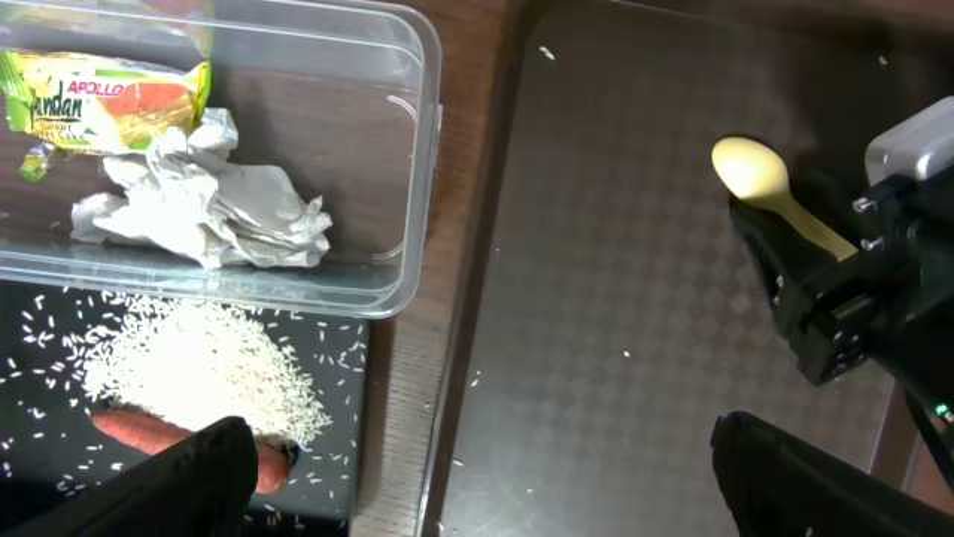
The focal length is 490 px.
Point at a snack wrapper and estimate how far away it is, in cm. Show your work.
Position in the image: (97, 103)
Opposite edges: (103, 153), (105, 58)
Size in the image = sqrt((105 - 103)**2 + (153 - 58)**2) = 95 px
Real size ~ 5.5 cm
Depth = focal length * real size / size in the image = 490 * 5.5 / 95 = 28.4 cm
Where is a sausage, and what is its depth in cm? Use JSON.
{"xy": [137, 430], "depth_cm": 31.0}
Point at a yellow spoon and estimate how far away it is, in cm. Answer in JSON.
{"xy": [750, 166], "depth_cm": 29.7}
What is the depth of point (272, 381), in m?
0.313
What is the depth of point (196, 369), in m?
0.313
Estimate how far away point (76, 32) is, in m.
0.284
